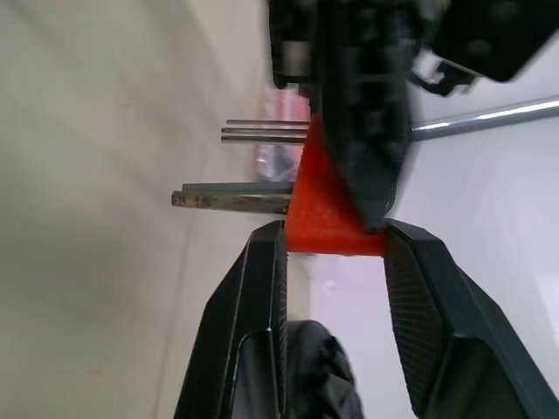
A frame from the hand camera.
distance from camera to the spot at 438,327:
6.0 centimetres
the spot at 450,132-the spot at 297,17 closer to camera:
the spot at 297,17
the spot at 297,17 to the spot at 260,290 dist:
9.6 centimetres
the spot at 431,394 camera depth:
6.4 centimetres
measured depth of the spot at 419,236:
7.8 centimetres
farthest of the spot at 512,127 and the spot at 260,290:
the spot at 512,127
